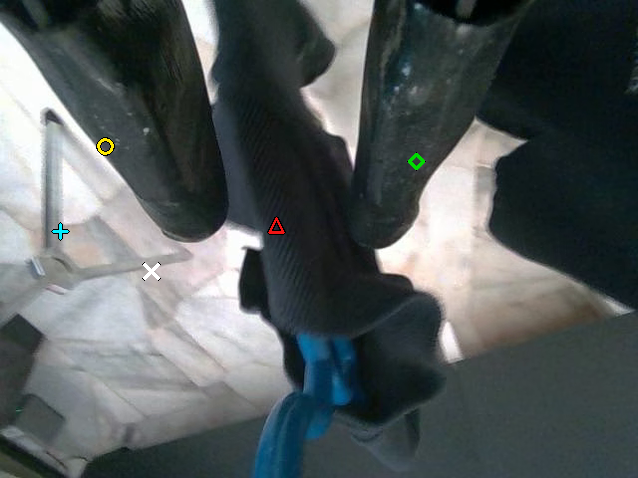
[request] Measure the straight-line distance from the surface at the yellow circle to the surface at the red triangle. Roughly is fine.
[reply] 38 mm
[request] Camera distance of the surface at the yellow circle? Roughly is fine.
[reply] 63 mm
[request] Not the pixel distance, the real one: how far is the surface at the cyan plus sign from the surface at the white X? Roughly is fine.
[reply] 332 mm
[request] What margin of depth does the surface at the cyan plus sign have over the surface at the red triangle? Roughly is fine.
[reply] 662 mm
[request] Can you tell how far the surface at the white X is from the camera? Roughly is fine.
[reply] 1064 mm
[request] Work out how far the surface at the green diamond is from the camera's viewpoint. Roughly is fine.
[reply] 63 mm
